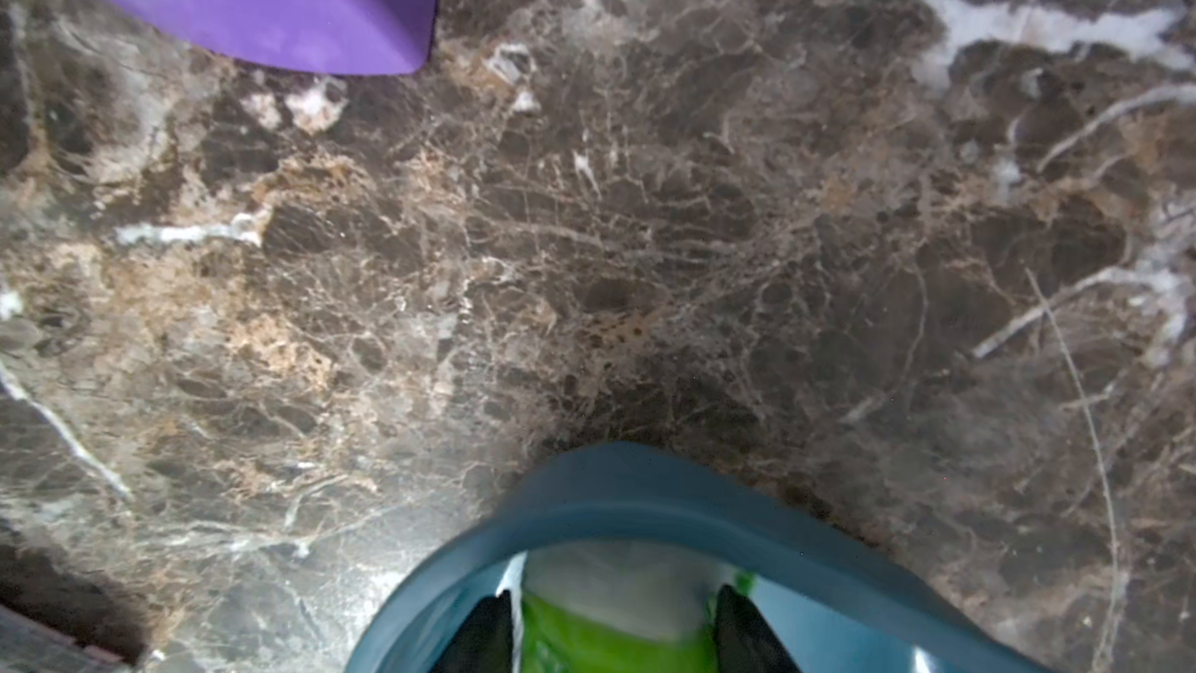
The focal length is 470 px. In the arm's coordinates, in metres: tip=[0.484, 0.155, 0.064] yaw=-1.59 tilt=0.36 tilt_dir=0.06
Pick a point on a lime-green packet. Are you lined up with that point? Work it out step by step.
Lime-green packet: pixel (612, 669)
Going straight down, the gripper lands at: (610, 611)
Error right in the picture ~ 0.001 m
Error up in the picture ~ 0.002 m
Picture right, in the arm's axes = (cos(yaw), sin(yaw)) = (cos(-1.59), sin(-1.59)) = (-0.019, -1.000)
Picture up, in the arm's axes = (-sin(yaw), cos(yaw)) = (1.000, -0.019)
Move = error right * picture right + error up * picture up = 0.001 * (-0.019, -1.000) + 0.002 * (1.000, -0.019) = (0.002, -0.001) m
Target = tip + move = (0.484, 0.155) + (0.002, -0.001) = (0.486, 0.154) m
Length of the move = sqrt(0.002**2 + (-0.001)**2) = 0.002 m
Lined up (within 0.02 m)? 0.002 < 0.02, so yes
